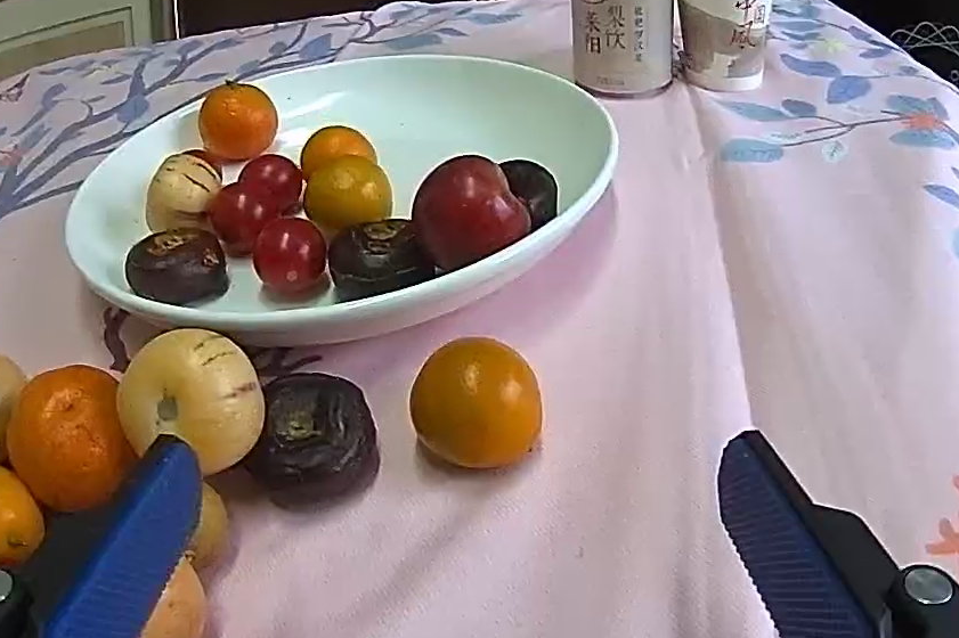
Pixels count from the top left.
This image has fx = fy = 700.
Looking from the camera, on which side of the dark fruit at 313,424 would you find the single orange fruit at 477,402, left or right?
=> Right
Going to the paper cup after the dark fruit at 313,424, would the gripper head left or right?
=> Right
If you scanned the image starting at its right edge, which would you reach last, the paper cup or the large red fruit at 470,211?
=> The large red fruit
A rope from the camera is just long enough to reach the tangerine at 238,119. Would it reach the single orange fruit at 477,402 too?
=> Yes
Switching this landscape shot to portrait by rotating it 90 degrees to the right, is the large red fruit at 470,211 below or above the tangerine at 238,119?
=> Below
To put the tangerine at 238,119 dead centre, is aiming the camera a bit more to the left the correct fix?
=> Yes
